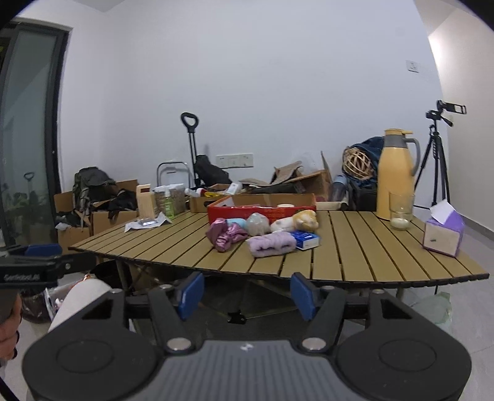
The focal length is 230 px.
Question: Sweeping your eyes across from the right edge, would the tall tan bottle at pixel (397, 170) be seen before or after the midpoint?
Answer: Before.

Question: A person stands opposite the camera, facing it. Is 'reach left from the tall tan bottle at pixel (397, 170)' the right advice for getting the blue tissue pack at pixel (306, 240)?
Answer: No.

